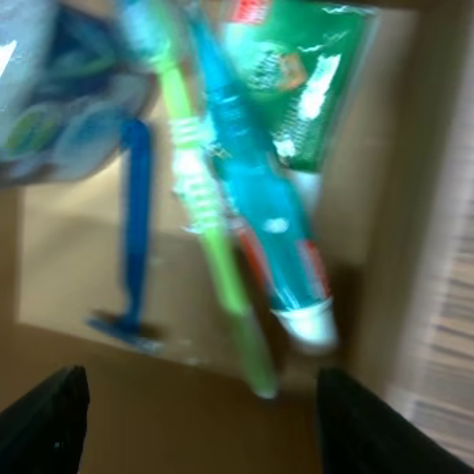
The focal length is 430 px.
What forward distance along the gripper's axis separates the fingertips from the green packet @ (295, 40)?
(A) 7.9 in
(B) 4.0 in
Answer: (B) 4.0 in
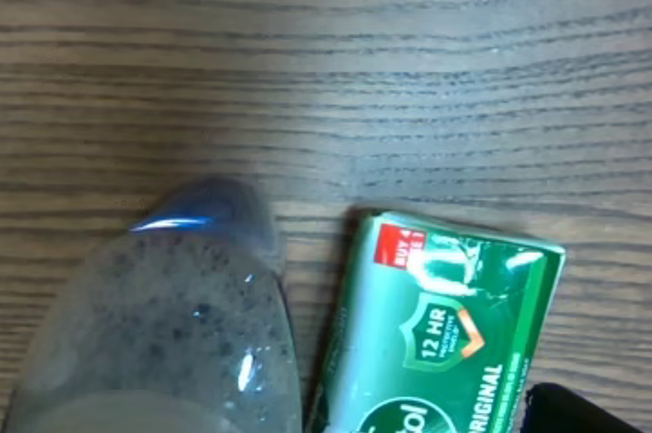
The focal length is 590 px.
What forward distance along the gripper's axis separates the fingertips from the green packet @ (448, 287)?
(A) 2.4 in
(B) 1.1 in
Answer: (A) 2.4 in
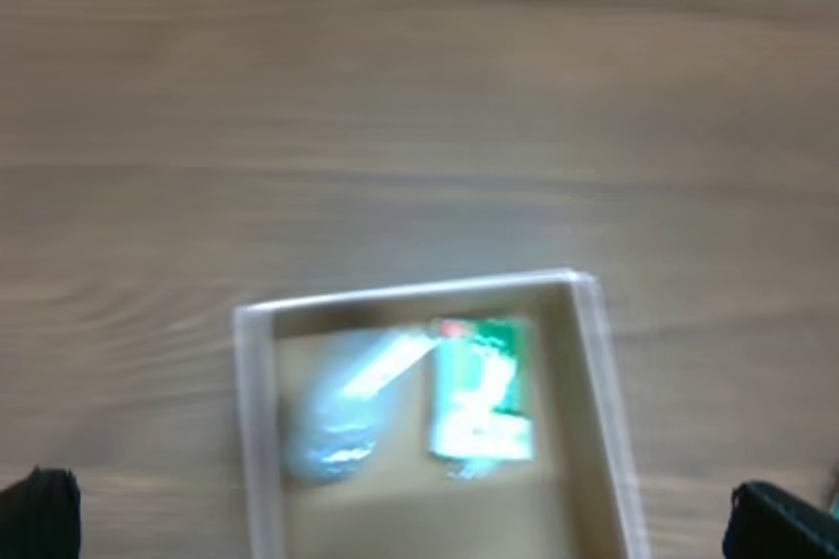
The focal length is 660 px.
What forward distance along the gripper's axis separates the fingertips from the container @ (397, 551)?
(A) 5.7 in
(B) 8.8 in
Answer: (B) 8.8 in
